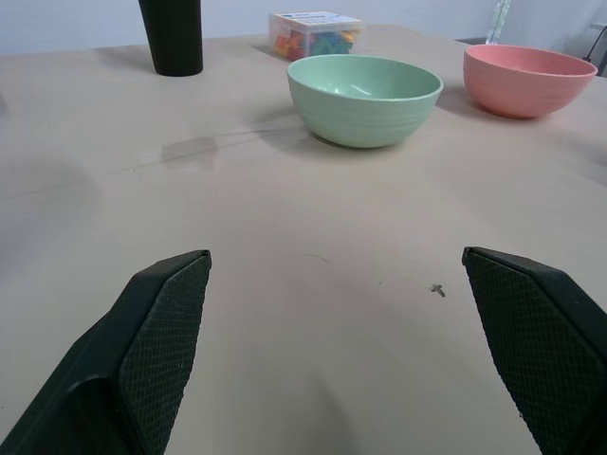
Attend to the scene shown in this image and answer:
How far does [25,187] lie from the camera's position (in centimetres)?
27.1

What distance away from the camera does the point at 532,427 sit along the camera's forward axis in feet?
0.237

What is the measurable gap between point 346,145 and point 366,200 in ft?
0.246

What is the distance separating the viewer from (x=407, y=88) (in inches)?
14.03

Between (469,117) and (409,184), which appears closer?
(409,184)

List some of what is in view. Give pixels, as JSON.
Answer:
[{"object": "green bowl", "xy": [364, 99]}]

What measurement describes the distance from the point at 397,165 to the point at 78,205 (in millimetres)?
242

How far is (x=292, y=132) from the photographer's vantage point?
0.362 meters

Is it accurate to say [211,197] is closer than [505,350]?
No

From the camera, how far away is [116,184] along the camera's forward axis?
0.912ft

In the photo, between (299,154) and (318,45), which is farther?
(318,45)

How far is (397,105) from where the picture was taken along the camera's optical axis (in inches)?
10.99

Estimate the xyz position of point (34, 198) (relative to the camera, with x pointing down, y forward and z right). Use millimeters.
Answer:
(-21, 259, -187)

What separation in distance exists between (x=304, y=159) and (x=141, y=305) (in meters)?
0.263

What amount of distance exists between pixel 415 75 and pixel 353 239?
0.201 metres

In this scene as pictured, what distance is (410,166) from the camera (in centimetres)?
31.4

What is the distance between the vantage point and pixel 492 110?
42.2cm

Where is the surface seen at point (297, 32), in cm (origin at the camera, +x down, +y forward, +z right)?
(-28.0, 53.6, -1.0)
